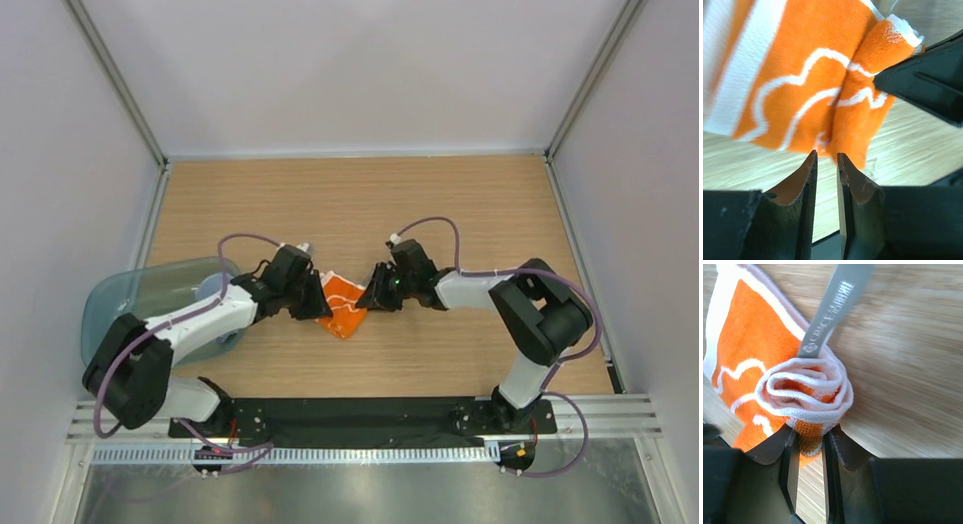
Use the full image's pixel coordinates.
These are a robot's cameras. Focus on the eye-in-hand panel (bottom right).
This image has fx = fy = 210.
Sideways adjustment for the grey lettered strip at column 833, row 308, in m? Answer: The side-to-side move that centers the gripper on the grey lettered strip at column 833, row 308 is 0.011 metres right.
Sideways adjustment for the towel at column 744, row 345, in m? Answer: The side-to-side move that centers the gripper on the towel at column 744, row 345 is 0.050 metres left.
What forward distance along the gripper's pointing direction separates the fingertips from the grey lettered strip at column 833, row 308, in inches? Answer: Along the tool axis, the grey lettered strip at column 833, row 308 sits beyond the tool tip by 0.5 inches.
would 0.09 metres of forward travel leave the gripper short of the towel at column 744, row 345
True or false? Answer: false
